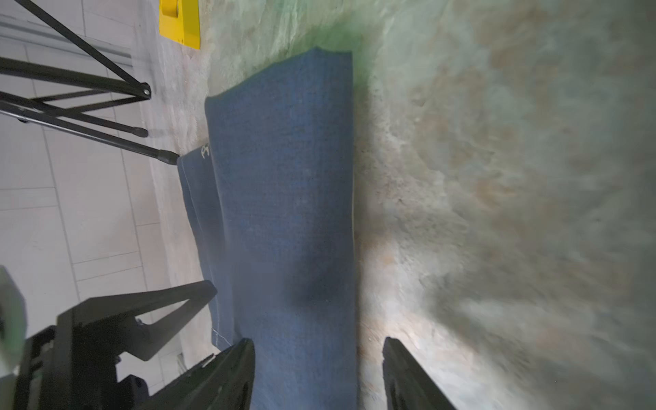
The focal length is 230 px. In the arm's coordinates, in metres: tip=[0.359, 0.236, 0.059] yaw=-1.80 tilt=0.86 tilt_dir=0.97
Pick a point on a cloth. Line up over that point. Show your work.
Cloth: at (267, 182)
Going straight down, the gripper lands at: (379, 305)
Gap right in the picture ≈ -0.041 m
Gap up in the picture ≈ 0.060 m
Picture right, in the arm's axes = (cos(yaw), sin(yaw)) = (cos(-1.80), sin(-1.80)) = (-0.227, -0.974)
Picture up, in the arm's axes = (-sin(yaw), cos(yaw)) = (0.974, -0.227)
Move = gap right × picture right + gap up × picture up = -0.041 × (-0.227, -0.974) + 0.060 × (0.974, -0.227) = (0.068, 0.026) m
New position = tip + move = (0.359, 0.236) + (0.068, 0.026) = (0.427, 0.262) m
Distance to move = √(0.068² + 0.026²) = 0.073 m
Already lined up (within 0.02 m)? 0.073 ≥ 0.02, so no
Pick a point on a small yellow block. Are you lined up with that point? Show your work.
Small yellow block: at (185, 27)
Going straight down, the gripper lands at: (379, 305)
Gap right in the picture ≈ -0.225 m
Gap up in the picture ≈ 0.199 m
Picture right, in the arm's axes = (cos(yaw), sin(yaw)) = (cos(-1.80), sin(-1.80)) = (-0.227, -0.974)
Picture up, in the arm's axes = (-sin(yaw), cos(yaw)) = (0.974, -0.227)
Move = gap right × picture right + gap up × picture up = -0.225 × (-0.227, -0.974) + 0.199 × (0.974, -0.227) = (0.245, 0.174) m
New position = tip + move = (0.359, 0.236) + (0.245, 0.174) = (0.604, 0.410) m
Distance to move = √(0.245² + 0.174²) = 0.301 m
Lined up (within 0.02 m)? 0.301 ≥ 0.02, so no
